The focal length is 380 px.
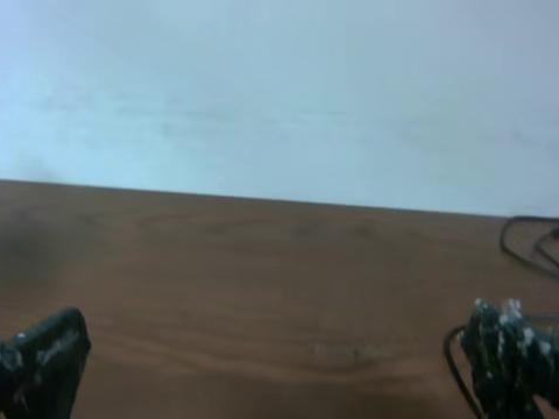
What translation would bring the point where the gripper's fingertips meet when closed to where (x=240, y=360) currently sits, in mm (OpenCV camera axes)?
(-35, 113, 273)

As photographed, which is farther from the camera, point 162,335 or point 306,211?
point 306,211

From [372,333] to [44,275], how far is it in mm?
396

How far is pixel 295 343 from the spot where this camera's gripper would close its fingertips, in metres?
0.31

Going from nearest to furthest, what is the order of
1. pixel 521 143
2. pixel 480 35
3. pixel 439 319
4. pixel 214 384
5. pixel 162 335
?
pixel 214 384 → pixel 162 335 → pixel 439 319 → pixel 480 35 → pixel 521 143

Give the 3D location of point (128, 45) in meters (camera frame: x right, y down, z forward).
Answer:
(-0.222, -0.241, 0.545)

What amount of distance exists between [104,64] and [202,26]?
0.16m

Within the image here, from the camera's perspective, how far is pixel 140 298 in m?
0.43

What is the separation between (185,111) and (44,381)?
0.55 metres

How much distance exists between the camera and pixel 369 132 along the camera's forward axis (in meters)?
0.59

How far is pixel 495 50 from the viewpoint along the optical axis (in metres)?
0.52

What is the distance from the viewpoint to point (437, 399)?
34.3cm

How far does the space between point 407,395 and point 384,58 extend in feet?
1.40

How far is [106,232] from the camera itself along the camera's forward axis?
54.3 centimetres

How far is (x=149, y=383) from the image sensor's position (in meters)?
0.34

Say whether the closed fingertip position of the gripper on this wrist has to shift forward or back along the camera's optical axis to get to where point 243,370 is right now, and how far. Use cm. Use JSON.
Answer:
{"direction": "forward", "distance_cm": 26.4}

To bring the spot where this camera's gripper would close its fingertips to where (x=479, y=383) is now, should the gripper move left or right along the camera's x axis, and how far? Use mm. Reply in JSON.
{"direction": "right", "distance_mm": 47}

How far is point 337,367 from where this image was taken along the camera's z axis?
368 millimetres

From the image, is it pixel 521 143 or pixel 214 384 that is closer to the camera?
pixel 214 384

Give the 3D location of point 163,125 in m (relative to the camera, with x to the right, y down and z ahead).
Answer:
(-0.187, -0.136, 0.601)

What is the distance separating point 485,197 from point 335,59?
1.095 ft

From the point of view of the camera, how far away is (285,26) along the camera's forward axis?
1.707ft

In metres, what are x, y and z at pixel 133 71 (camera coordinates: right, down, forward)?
(-0.221, -0.209, 0.562)

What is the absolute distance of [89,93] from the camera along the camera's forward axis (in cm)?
58.4

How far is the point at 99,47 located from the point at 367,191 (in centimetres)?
47.2

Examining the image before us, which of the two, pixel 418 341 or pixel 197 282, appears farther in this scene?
pixel 197 282

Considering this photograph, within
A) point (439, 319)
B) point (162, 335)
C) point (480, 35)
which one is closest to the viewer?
point (162, 335)
